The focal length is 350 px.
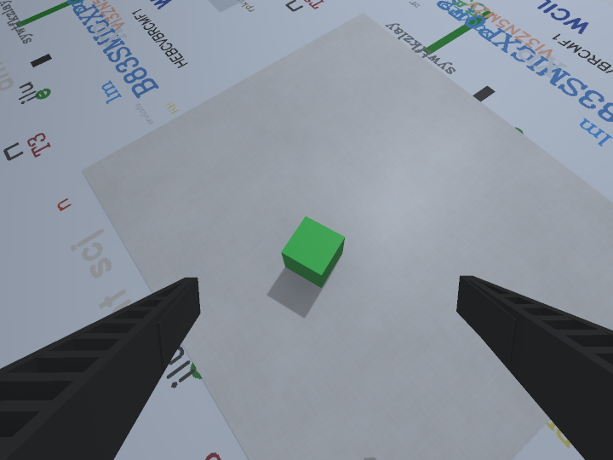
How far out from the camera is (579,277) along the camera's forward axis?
9.58 inches

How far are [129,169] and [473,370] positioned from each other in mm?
297

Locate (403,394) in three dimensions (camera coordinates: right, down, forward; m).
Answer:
(0.059, 0.101, 0.217)

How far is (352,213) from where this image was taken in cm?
27.0

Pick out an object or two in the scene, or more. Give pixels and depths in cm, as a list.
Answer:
- block (313,251): 22.6 cm

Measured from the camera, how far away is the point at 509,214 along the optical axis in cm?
26.5

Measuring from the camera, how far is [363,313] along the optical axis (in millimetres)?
239

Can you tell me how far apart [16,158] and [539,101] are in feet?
1.50

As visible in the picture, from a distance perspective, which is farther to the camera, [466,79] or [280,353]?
[466,79]

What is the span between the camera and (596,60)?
327 mm

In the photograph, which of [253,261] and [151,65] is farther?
[151,65]

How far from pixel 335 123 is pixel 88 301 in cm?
23.6

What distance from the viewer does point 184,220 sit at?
273 millimetres

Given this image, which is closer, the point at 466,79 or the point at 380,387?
the point at 380,387

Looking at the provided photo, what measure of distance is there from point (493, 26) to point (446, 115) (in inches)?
5.07

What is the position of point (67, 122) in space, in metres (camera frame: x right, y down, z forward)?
(-0.216, -0.098, 0.320)

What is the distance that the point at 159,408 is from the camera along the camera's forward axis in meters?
0.22

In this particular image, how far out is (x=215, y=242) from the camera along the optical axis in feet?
0.87
